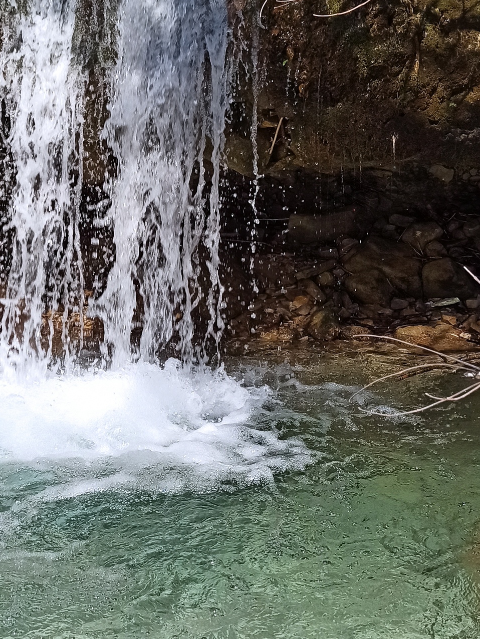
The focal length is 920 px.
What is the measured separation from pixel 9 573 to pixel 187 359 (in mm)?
2457

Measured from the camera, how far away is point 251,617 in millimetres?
2788

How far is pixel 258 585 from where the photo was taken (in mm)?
2962

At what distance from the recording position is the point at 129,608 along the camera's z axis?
111 inches

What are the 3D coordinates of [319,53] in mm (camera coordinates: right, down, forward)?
(423, -1419, 4849)

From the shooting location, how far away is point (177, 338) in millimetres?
5522

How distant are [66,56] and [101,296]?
1.50 meters

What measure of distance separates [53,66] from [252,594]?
10.5 ft

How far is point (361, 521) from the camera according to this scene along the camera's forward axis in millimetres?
3378

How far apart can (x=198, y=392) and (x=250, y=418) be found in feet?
1.61

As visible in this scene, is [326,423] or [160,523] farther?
[326,423]

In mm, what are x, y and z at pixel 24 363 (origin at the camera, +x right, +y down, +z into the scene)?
(-1210, 247, 5105)

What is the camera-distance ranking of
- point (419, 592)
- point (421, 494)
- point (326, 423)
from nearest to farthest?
point (419, 592)
point (421, 494)
point (326, 423)

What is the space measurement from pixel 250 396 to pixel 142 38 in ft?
6.60

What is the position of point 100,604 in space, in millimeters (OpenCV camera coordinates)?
(-425, 852, 2825)

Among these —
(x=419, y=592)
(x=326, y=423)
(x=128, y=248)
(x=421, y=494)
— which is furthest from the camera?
(x=128, y=248)

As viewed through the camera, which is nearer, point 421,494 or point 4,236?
point 421,494

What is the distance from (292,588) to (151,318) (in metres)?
2.64

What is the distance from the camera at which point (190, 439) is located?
4.14 m

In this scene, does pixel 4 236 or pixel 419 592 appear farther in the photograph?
pixel 4 236

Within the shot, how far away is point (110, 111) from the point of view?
500cm

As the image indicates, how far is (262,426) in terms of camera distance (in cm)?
429

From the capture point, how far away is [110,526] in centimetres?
332
